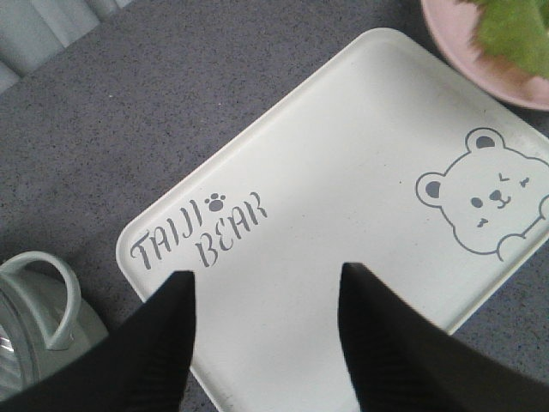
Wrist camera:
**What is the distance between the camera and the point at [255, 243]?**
39.0 cm

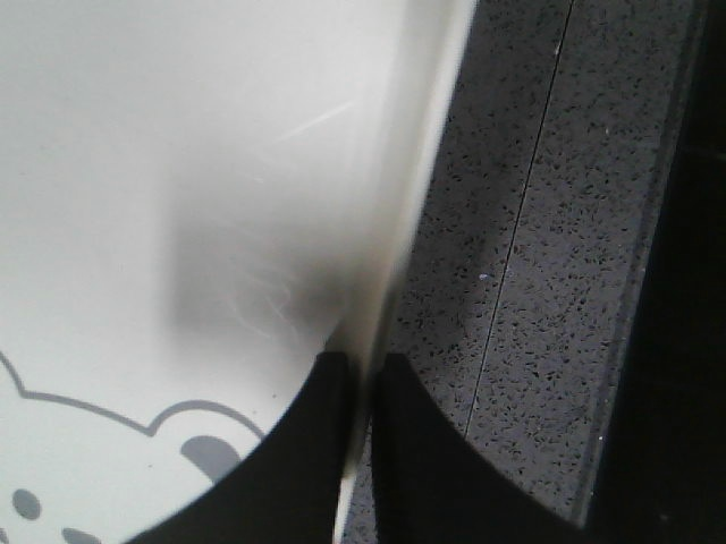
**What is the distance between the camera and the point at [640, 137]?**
24.6 cm

